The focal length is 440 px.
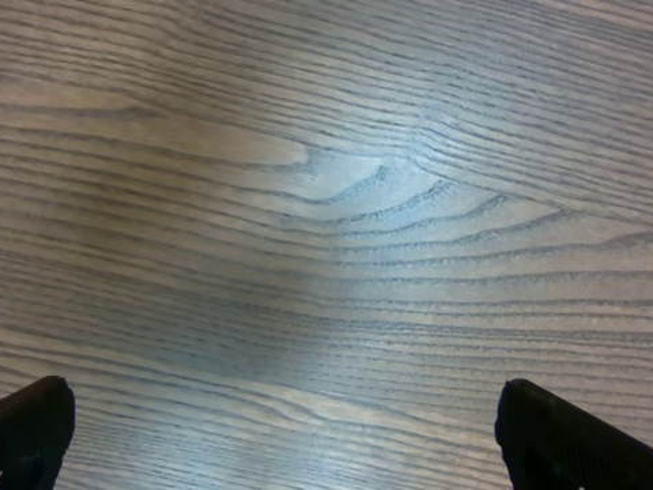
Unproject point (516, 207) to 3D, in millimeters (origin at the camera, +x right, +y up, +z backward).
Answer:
(94, 19, -230)

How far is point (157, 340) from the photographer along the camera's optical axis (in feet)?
0.711

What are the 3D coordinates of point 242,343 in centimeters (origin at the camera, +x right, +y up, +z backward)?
(-4.3, -5.0, -22.2)

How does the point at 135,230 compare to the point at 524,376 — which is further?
the point at 524,376

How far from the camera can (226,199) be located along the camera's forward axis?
21.1cm

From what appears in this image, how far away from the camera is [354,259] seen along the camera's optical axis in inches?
8.79

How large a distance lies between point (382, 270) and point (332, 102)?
0.280 ft

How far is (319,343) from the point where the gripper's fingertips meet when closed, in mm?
134

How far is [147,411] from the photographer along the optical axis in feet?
0.726

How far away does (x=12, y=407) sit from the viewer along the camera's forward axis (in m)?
0.071

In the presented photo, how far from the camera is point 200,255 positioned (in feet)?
0.700

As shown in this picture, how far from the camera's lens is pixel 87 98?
0.644ft

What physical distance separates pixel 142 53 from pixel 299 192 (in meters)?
0.097

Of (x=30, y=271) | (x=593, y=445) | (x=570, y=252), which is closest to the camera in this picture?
(x=593, y=445)

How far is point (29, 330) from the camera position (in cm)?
20.8

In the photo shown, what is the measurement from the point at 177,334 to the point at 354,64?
0.157m

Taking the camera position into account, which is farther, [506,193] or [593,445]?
[506,193]

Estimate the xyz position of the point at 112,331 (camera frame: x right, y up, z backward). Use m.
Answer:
(-0.108, -0.044, -0.213)

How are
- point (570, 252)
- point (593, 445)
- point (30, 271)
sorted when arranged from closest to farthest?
1. point (593, 445)
2. point (30, 271)
3. point (570, 252)

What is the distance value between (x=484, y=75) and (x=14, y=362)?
27.3 cm

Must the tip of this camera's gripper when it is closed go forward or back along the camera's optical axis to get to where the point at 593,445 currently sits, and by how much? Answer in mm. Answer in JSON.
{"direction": "back", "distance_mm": 23}

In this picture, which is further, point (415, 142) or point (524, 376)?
point (524, 376)

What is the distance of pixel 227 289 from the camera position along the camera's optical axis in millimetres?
217

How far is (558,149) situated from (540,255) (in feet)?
0.175

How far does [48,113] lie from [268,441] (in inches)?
7.75

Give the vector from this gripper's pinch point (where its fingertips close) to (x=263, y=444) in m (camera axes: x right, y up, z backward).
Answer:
(-0.024, -0.072, -0.137)

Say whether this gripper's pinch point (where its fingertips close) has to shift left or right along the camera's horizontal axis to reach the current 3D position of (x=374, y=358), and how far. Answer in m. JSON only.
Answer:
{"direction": "right", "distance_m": 0.034}
